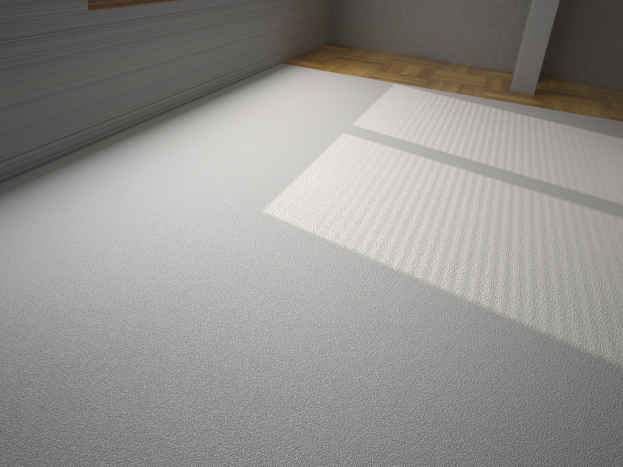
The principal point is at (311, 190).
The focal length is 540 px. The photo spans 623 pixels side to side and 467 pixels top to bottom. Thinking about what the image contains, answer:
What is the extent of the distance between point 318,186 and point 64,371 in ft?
4.77

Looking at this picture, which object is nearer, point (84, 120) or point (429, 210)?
point (429, 210)

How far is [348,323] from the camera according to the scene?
1.68 metres

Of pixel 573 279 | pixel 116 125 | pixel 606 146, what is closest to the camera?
pixel 573 279

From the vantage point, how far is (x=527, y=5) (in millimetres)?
5371

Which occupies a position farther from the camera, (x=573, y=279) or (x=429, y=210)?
(x=429, y=210)

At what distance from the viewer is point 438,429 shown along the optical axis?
4.40 feet

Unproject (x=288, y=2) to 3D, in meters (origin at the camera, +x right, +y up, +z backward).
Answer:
(-0.21, 1.69, -4.85)

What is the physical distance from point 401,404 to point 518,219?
1.35 m

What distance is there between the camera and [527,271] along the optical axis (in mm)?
2061

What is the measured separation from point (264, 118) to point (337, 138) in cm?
54

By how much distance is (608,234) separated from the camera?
2.41m

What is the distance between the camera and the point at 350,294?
5.98ft

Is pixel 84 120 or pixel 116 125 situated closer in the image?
pixel 84 120

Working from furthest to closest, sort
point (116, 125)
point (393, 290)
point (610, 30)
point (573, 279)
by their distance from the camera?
point (610, 30), point (116, 125), point (573, 279), point (393, 290)

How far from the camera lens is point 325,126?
345 cm

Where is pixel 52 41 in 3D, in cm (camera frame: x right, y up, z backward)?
(-116, 67, -241)

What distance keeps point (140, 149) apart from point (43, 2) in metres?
0.82

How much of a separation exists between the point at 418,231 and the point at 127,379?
1.31 metres

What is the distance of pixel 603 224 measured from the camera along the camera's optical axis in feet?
8.21

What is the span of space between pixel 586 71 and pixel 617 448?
4894mm

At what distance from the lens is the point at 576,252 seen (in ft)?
7.34

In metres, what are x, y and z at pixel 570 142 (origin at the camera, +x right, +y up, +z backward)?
(1.73, 0.32, -3.60)
